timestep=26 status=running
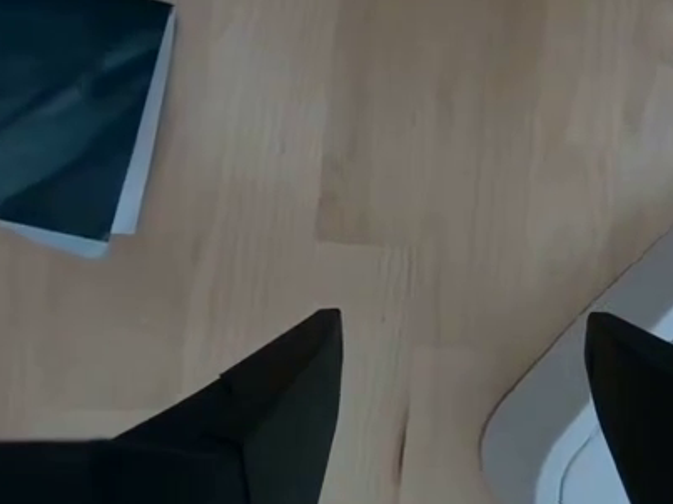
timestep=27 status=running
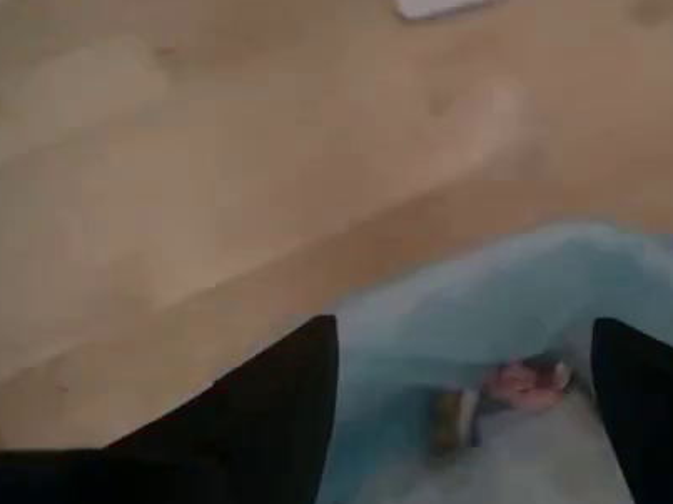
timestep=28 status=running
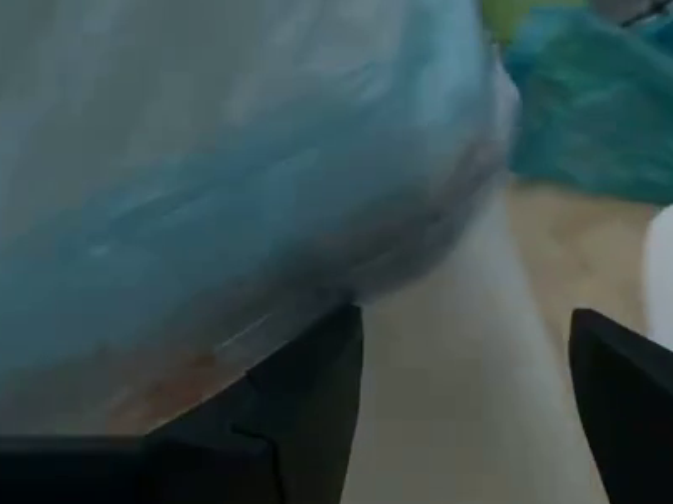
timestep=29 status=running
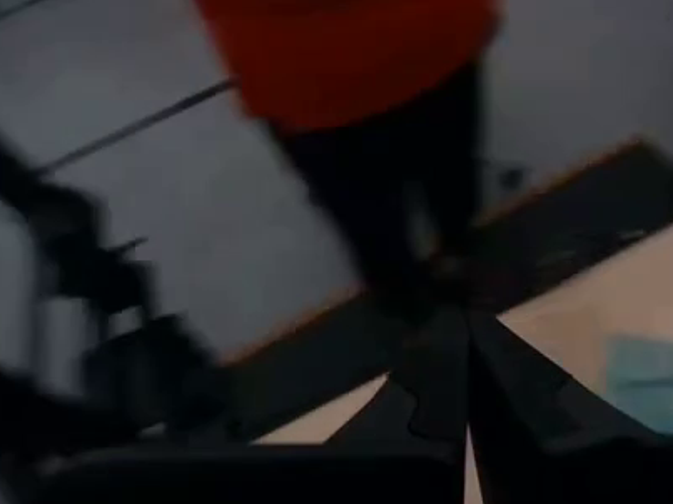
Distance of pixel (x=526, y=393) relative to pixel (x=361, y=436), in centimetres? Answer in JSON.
{"answer_cm": 2.3}
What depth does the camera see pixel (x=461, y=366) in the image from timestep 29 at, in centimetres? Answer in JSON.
{"answer_cm": 7.9}
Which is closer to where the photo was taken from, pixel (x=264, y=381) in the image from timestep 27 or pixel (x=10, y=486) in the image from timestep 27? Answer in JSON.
{"answer": "pixel (x=10, y=486) in the image from timestep 27"}
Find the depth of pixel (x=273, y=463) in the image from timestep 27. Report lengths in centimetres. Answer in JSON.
{"answer_cm": 7.5}
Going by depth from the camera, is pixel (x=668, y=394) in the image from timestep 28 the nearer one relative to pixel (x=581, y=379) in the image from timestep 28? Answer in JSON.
{"answer": true}
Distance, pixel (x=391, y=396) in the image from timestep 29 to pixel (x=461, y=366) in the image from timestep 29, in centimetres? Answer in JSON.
{"answer_cm": 1.4}
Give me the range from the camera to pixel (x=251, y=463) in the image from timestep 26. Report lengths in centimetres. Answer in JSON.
{"answer_cm": 6.4}
